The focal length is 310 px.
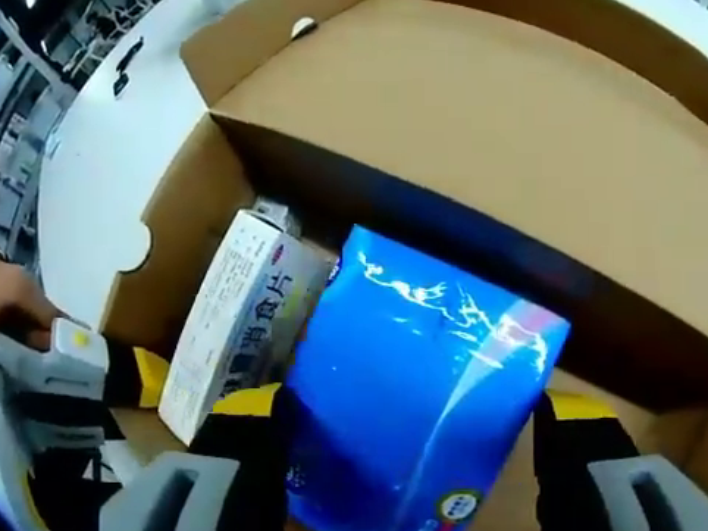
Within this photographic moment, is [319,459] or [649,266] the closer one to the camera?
[649,266]

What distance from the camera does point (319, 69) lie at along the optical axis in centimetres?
12.3

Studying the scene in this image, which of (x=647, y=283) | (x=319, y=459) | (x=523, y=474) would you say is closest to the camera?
(x=647, y=283)

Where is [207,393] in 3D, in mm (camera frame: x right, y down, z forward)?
(-68, 58, 122)

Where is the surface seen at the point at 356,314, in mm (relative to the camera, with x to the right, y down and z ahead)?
(1, 18, 113)

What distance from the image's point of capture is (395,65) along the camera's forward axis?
0.116 m

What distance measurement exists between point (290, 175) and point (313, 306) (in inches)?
3.01

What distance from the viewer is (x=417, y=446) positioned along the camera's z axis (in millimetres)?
92

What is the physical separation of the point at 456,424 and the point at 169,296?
0.158 meters

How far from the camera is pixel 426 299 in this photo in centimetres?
10.6

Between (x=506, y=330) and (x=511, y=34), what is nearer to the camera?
(x=506, y=330)

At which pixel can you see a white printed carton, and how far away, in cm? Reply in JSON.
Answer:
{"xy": [224, 321], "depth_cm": 12.6}

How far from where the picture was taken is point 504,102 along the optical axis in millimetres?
98

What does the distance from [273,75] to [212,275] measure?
0.100m

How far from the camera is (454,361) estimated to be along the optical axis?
0.313ft

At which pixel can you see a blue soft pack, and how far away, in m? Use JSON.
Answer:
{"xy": [414, 439], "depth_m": 0.093}

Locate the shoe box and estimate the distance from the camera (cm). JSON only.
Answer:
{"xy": [201, 211], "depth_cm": 15.1}

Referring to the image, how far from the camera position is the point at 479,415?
3.52 inches

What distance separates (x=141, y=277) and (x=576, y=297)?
198mm

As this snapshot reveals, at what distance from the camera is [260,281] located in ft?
0.429
